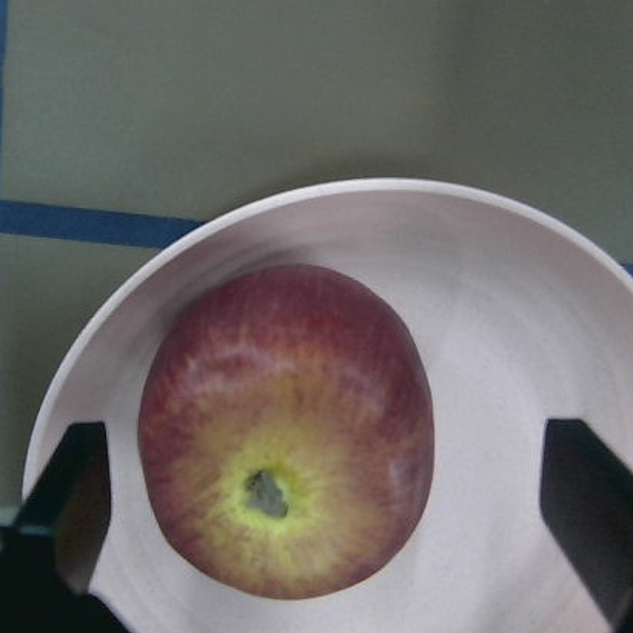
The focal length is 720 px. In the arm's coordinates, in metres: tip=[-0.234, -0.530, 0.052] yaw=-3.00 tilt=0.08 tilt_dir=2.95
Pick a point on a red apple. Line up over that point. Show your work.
Red apple: at (287, 411)
Spot straight below the gripper: (323, 441)
Error right in the image ≈ -0.009 m
Error up in the image ≈ 0.009 m
Image right, in the arm's axes = (cos(yaw), sin(yaw)) = (cos(-3.00), sin(-3.00)) = (-0.990, -0.141)
Image up, in the arm's axes = (-sin(yaw), cos(yaw)) = (0.141, -0.990)
Move = error right * image right + error up * image up = -0.009 * (-0.990, -0.141) + 0.009 * (0.141, -0.990) = (0.010, -0.008) m
New position = tip + move = (-0.234, -0.530) + (0.010, -0.008) = (-0.224, -0.538) m
Distance to move = sqrt(0.010^2 + (-0.008)^2) = 0.013 m
Lined up to begin with (within 0.02 m)? 0.013 < 0.02, so yes
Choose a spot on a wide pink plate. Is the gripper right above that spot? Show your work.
Wide pink plate: at (530, 327)
Spot straight below the gripper: (323, 441)
Error right in the image ≈ 0.069 m
Error up in the image ≈ 0.006 m
Image right, in the arm's axes = (cos(yaw), sin(yaw)) = (cos(-3.00), sin(-3.00)) = (-0.990, -0.141)
Image up, in the arm's axes = (-sin(yaw), cos(yaw)) = (0.141, -0.990)
Move = error right * image right + error up * image up = 0.069 * (-0.990, -0.141) + 0.006 * (0.141, -0.990) = (-0.067, -0.016) m
New position = tip + move = (-0.234, -0.530) + (-0.067, -0.016) = (-0.301, -0.546) m
Distance to move = sqrt((-0.067)^2 + (-0.016)^2) = 0.069 m
Lined up (within 0.02 m)? 0.069 >= 0.02, so no
